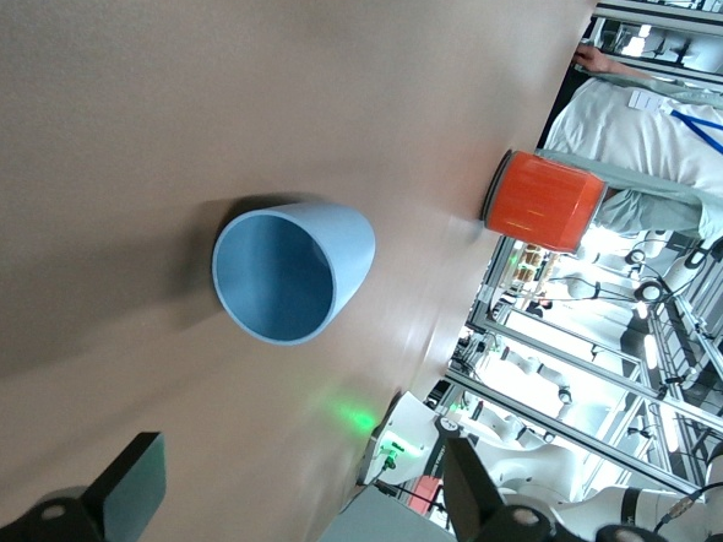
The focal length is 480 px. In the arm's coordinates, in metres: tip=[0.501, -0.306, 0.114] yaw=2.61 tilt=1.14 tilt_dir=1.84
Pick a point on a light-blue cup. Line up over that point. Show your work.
Light-blue cup: pixel (291, 263)
Going straight down, the gripper lands at: (79, 323)
Gap right in the image ≈ 0.138 m
Gap up in the image ≈ -0.065 m, after correcting for the viewing angle (in raw pixels, the point is above the landing spot)
Image right, in the arm's axes = (cos(yaw), sin(yaw)) = (cos(2.61), sin(2.61)) = (-0.862, 0.507)
Image up, in the arm's axes = (-sin(yaw), cos(yaw)) = (-0.507, -0.862)
Move = gap right × image right + gap up × image up = 0.138 × (-0.862, 0.507) + (-0.065) × (-0.507, -0.862) = (-0.086, 0.126) m
New position = tip + move = (0.501, -0.306) + (-0.086, 0.126) = (0.415, -0.180) m
Distance to move = √((-0.086)² + 0.126²) = 0.153 m
Lined up before the move (within 0.02 m)? 0.153 ≥ 0.02, so no
